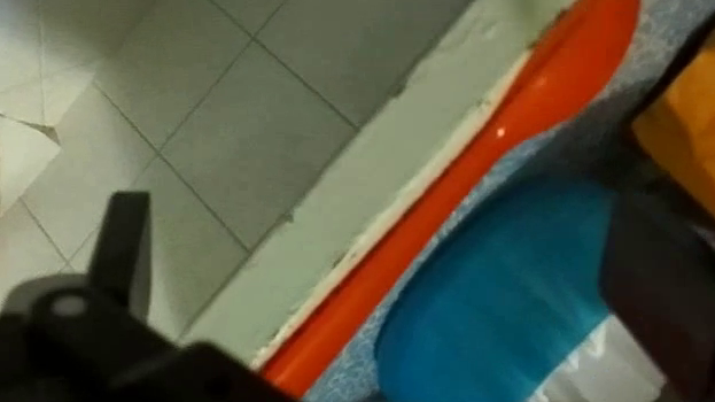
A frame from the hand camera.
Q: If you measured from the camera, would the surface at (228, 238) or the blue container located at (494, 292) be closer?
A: blue container located at (494, 292)
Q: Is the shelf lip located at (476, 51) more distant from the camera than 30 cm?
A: No.
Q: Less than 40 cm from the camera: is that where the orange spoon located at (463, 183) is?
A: Yes.
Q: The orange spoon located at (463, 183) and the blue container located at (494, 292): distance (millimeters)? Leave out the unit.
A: 38
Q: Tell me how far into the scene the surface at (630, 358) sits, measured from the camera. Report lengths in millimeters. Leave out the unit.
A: 313
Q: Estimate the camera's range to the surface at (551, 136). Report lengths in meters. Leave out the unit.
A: 0.266
